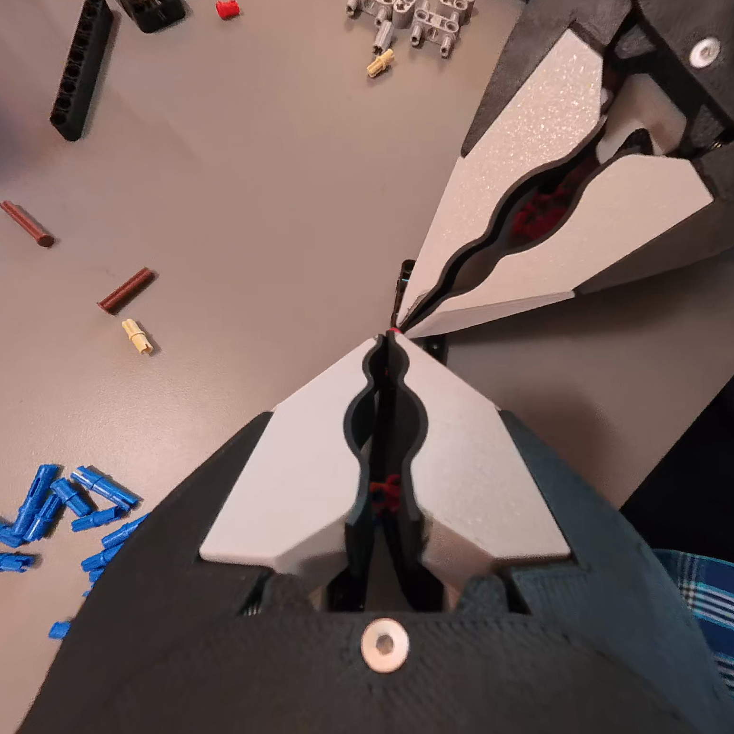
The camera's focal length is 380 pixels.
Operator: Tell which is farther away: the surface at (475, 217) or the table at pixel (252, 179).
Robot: table at pixel (252, 179)
